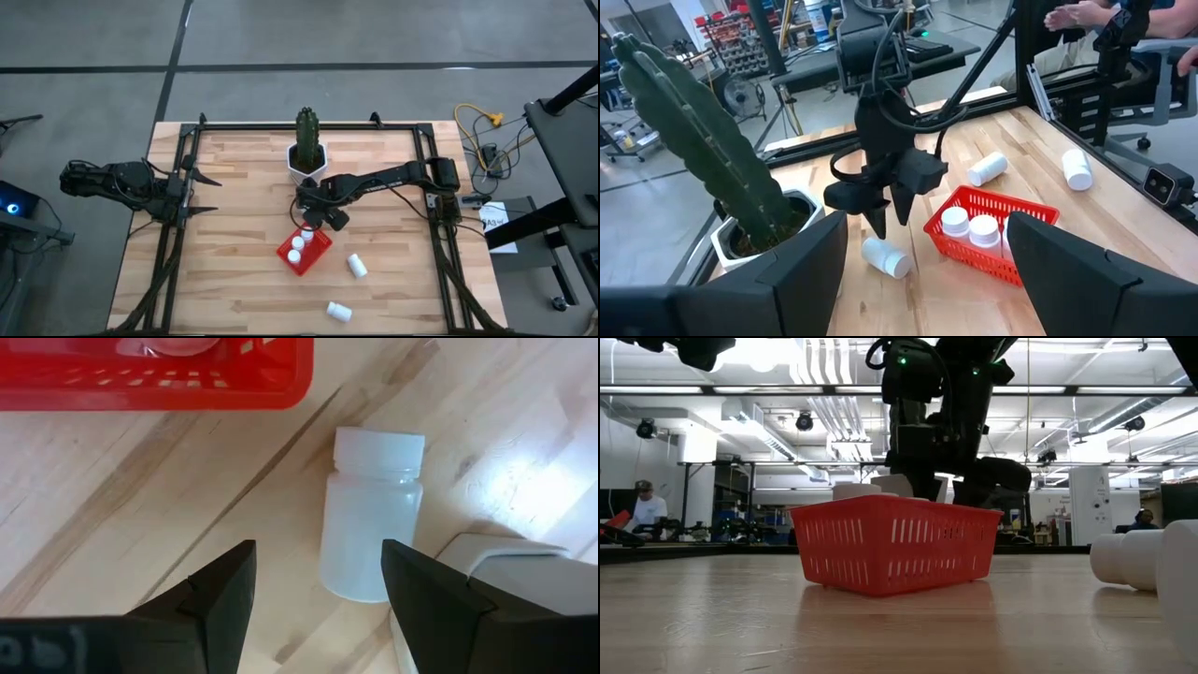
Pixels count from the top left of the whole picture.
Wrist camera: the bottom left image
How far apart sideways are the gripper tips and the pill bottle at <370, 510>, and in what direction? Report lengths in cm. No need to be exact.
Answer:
2 cm right.
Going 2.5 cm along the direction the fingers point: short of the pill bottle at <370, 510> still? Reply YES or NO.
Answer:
NO.
